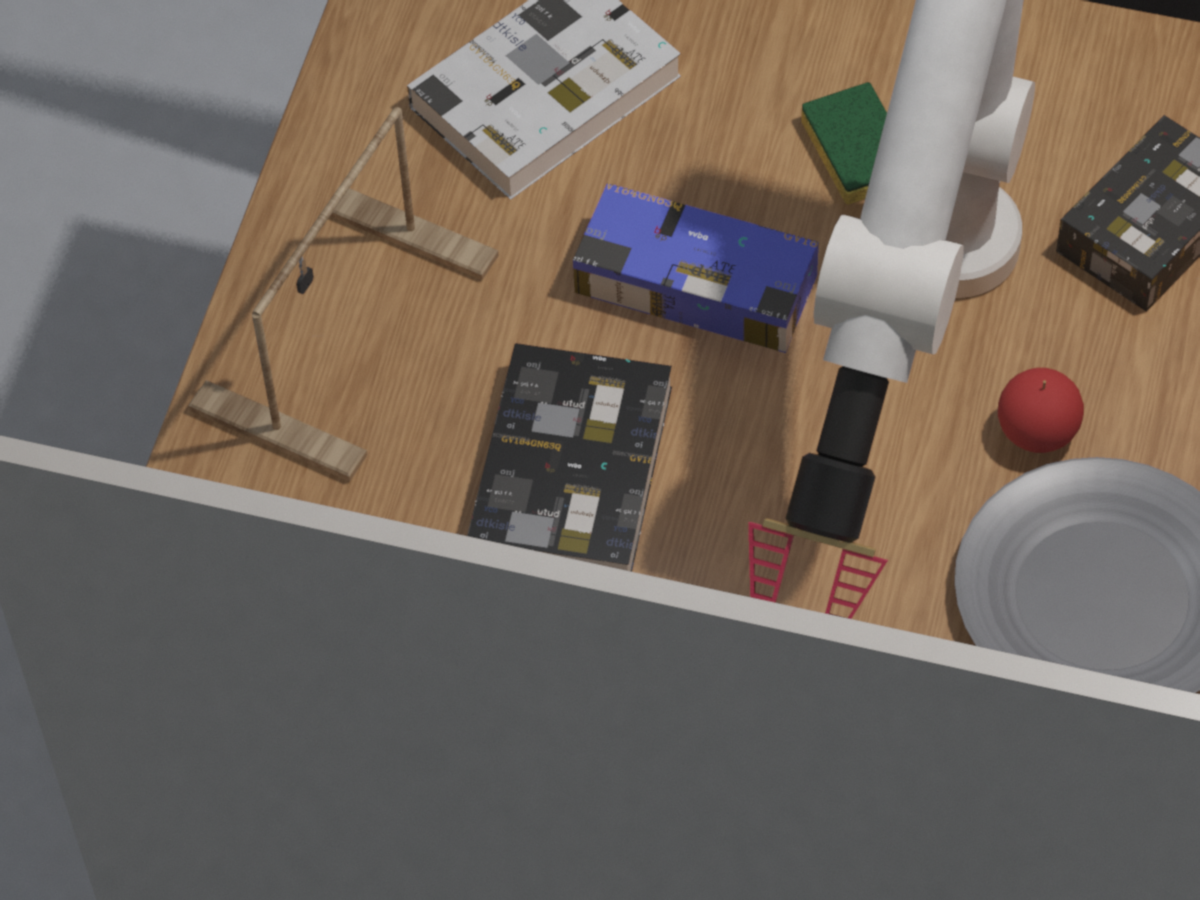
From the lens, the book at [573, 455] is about 3.1 m away.
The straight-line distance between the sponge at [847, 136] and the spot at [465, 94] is 0.3 m.
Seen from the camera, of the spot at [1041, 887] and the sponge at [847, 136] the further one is the sponge at [847, 136].
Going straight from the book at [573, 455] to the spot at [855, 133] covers 0.4 m.
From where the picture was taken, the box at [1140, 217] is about 3.2 m away.
